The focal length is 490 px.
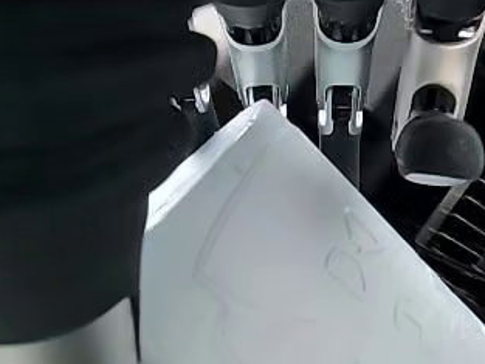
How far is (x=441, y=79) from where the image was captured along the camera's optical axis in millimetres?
127

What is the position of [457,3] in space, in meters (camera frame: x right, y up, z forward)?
(0.045, 0.037, 0.099)

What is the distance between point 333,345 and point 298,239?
2.7cm

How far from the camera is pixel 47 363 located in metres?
0.072

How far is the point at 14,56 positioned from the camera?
5.0 cm

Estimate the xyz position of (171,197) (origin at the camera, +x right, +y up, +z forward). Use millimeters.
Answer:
(-15, -4, 109)

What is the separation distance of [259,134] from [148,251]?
3.8 cm

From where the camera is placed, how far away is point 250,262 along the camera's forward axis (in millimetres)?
108

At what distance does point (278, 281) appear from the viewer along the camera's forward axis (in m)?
0.110

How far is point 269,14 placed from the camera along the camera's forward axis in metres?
0.126

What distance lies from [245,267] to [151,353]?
0.026 metres

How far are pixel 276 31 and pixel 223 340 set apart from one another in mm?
87

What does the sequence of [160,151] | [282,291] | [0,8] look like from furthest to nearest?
[282,291] → [160,151] → [0,8]

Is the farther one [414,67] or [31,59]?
[414,67]

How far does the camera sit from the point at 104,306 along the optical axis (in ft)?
0.238

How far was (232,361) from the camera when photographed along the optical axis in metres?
0.107

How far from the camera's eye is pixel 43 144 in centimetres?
5.6

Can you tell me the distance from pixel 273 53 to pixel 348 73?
2.4 centimetres

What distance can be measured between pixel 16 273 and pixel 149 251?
0.041 m

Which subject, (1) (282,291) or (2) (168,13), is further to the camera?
(1) (282,291)

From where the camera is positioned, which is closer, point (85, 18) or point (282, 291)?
point (85, 18)

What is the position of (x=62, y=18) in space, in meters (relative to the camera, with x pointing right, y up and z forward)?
(-0.017, 0.016, 0.049)

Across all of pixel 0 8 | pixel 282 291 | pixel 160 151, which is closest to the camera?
pixel 0 8
